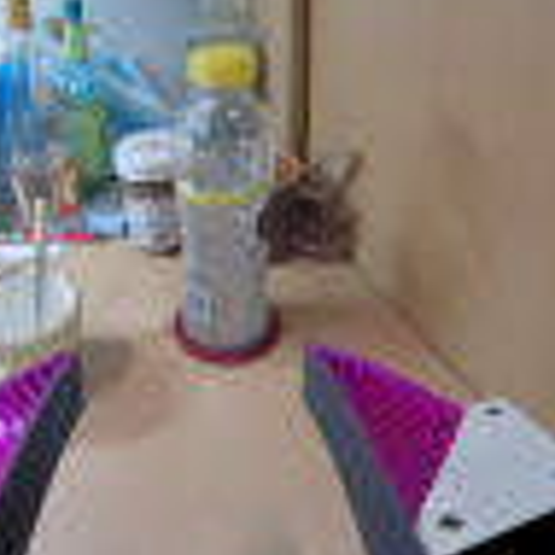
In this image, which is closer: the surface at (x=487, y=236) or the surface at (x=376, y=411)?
the surface at (x=376, y=411)
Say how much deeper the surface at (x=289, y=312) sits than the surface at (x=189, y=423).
roughly 107 mm
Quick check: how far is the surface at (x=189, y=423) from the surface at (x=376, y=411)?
roughly 281 mm
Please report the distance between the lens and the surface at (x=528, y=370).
roughly 344 mm
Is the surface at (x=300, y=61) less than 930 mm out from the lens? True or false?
true
